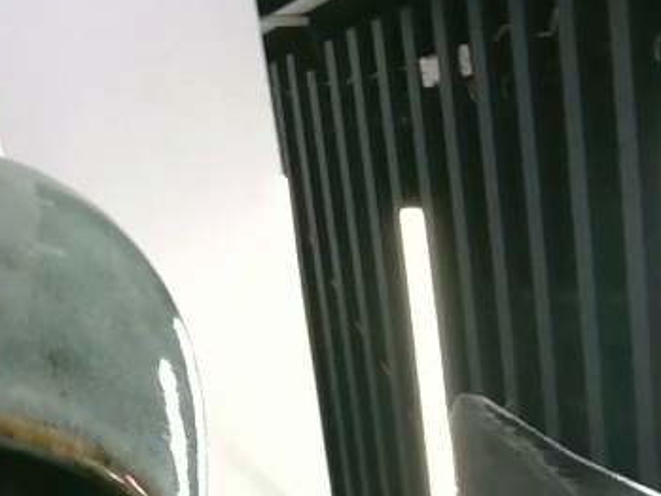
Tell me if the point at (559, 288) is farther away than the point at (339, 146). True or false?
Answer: False
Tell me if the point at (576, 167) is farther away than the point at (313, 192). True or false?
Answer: False
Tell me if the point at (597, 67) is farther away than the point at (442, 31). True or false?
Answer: False
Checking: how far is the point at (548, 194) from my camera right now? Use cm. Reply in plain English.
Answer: The distance from the camera to the point at (548, 194) is 209 centimeters.
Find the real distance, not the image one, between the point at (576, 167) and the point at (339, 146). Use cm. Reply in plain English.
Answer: Measured point to point, the point at (576, 167) and the point at (339, 146) are 107 centimeters apart.
